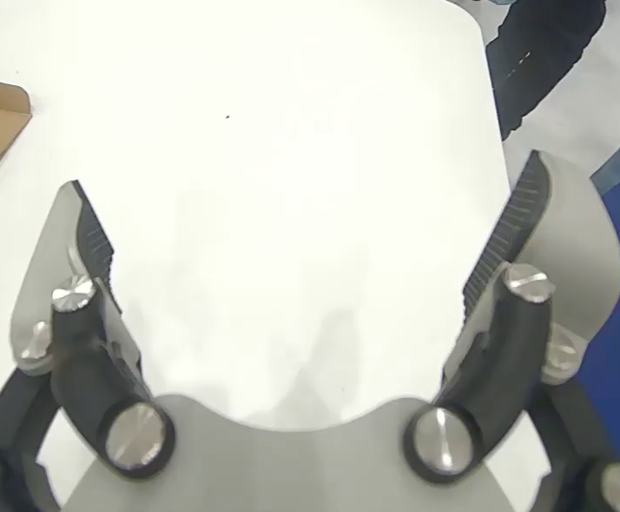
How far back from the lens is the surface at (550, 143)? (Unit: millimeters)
Approximately 1310mm.
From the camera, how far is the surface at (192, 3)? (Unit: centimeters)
36.0cm from the camera.
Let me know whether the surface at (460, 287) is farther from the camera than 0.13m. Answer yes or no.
yes
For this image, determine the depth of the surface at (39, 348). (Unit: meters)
Roughly 0.081m from the viewpoint.
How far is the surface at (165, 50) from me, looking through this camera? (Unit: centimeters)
Approximately 33.1cm.
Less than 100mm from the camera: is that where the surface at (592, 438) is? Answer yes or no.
yes
